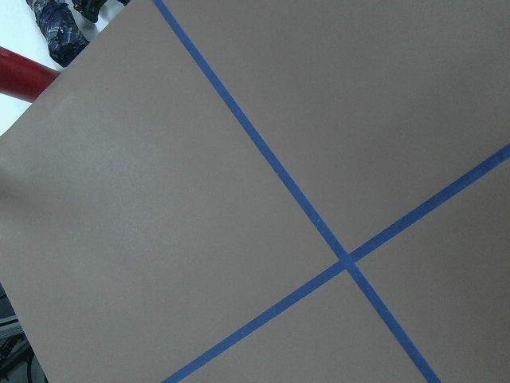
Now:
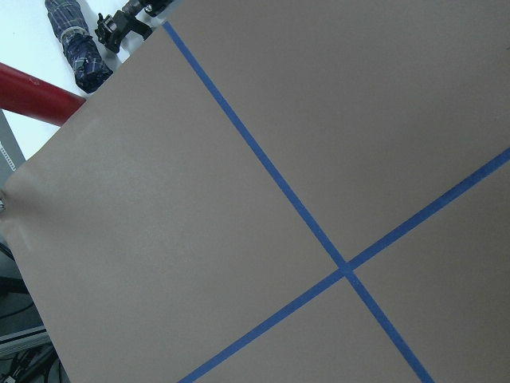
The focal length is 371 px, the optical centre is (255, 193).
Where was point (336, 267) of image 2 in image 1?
[337, 259]
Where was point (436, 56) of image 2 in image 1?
[450, 28]
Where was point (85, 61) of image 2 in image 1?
[60, 30]
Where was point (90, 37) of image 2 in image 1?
[65, 4]
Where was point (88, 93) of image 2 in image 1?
[63, 67]
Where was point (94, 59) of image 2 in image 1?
[69, 29]
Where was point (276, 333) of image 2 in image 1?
[271, 329]
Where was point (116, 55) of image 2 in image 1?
[94, 25]
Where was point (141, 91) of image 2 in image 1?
[121, 63]
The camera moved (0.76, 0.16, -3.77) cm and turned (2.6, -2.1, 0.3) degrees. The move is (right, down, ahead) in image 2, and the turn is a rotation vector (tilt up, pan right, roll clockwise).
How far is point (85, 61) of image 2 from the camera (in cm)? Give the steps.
Match in image 1: (60, 30)
Lens distortion: small
Without the rotation = (60, 30) rotated by (-2.6, 2.1, -0.3) degrees = (80, 53)
Parallax in y = 53 - 61 = -8 px, too small to triangulate
Depth ≈ 61.7 cm
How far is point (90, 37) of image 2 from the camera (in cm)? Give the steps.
Match in image 1: (65, 4)
Lens distortion: small
Without the rotation = (65, 4) rotated by (-2.6, 2.1, -0.3) degrees = (85, 29)
Parallax in y = 29 - 37 = -8 px, too small to triangulate
Depth ≈ 64.0 cm
